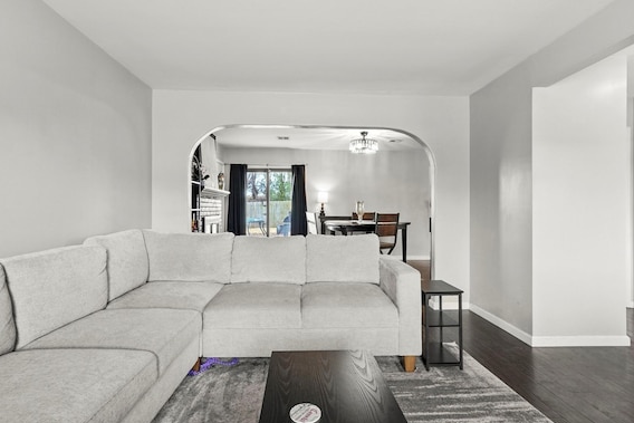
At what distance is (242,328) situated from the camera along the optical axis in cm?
244

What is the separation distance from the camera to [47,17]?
2.42m

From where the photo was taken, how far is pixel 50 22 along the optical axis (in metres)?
2.45

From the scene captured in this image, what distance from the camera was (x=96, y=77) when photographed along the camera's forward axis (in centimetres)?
299

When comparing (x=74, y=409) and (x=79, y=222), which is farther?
(x=79, y=222)

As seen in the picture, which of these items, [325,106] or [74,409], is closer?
[74,409]

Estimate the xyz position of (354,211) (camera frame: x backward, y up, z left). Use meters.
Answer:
(-8.21, 0.00, -0.83)

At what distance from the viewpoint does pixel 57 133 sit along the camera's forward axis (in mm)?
2492

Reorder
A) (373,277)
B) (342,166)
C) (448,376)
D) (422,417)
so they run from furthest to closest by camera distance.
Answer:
(342,166) > (373,277) > (448,376) > (422,417)

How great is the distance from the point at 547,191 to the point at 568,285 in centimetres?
81

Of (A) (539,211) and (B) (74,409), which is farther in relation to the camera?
(A) (539,211)

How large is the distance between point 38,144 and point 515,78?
3.81m

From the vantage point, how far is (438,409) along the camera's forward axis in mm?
1994

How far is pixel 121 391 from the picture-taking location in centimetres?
137

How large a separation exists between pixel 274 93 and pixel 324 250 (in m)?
2.00

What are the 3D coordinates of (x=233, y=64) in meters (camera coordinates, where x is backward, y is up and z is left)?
(-3.36, 1.34, 0.76)

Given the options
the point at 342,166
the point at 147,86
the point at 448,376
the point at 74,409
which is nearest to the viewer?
the point at 74,409

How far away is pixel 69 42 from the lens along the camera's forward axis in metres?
2.64

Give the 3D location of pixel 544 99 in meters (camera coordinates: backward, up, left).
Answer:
(-3.11, 0.93, -1.89)

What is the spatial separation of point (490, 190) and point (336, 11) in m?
2.38

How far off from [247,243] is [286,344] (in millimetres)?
1041

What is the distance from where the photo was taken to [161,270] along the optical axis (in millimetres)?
3023

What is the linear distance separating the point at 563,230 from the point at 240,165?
647 centimetres
